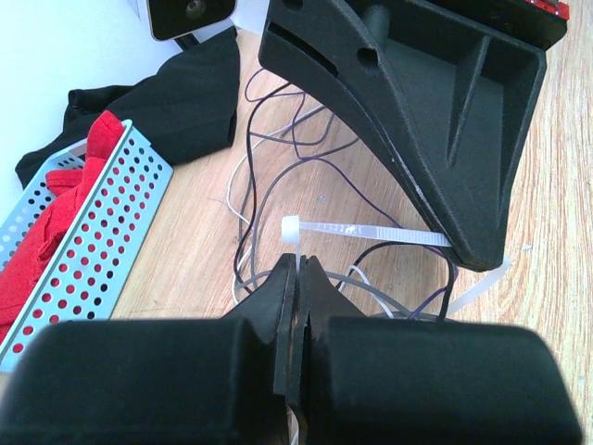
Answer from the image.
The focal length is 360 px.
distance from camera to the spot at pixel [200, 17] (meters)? I'd say 0.153 meters.
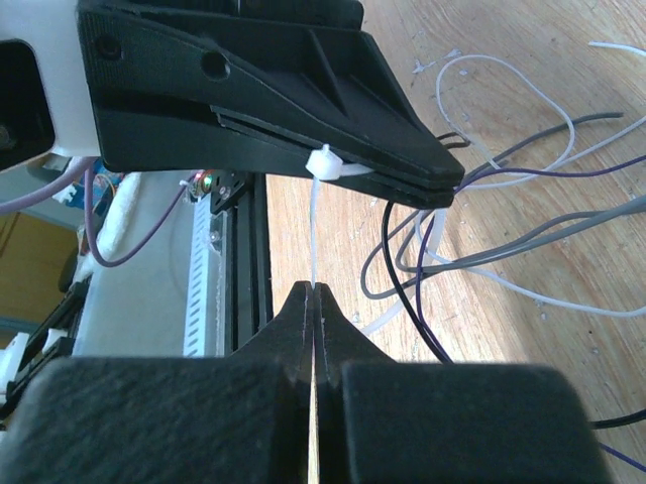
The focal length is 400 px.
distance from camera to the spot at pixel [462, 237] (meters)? I'd say 0.224 meters.
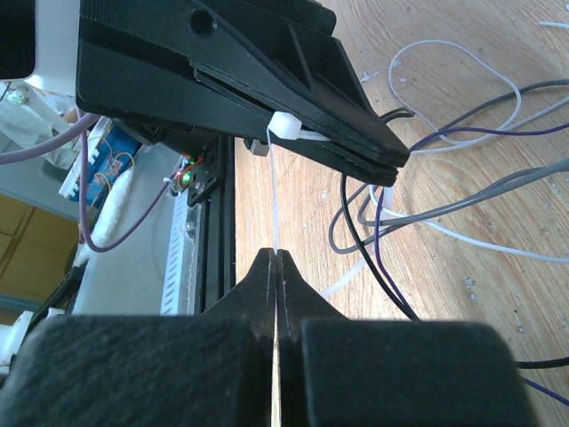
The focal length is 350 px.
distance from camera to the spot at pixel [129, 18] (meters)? I'd say 0.117 meters.
